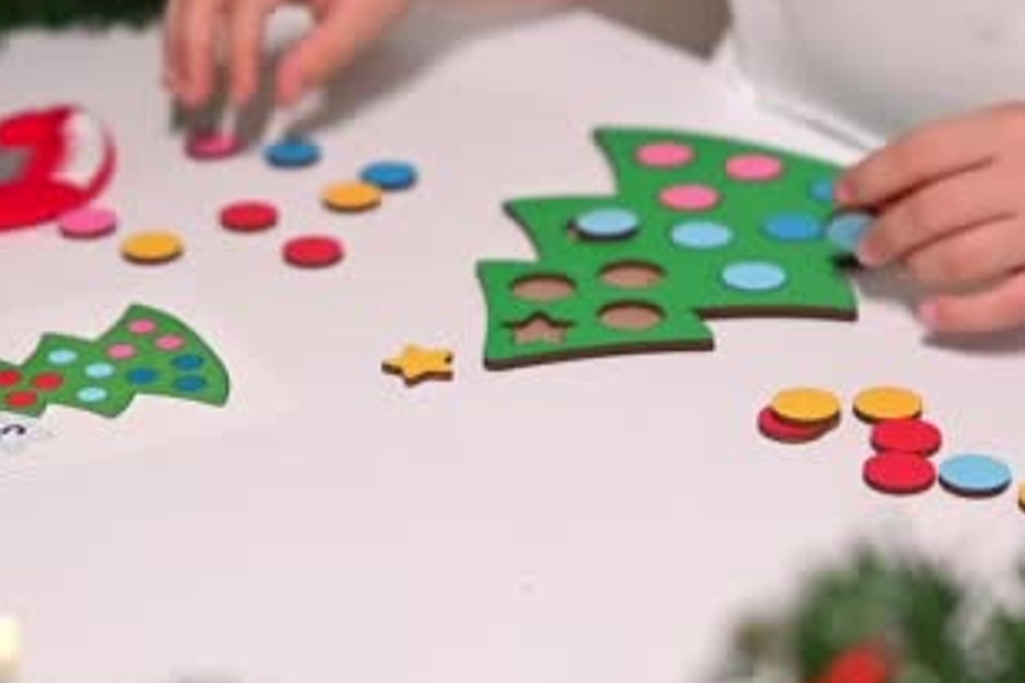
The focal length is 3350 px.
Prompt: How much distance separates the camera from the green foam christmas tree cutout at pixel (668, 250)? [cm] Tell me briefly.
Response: Somewhere near 118.1 cm.

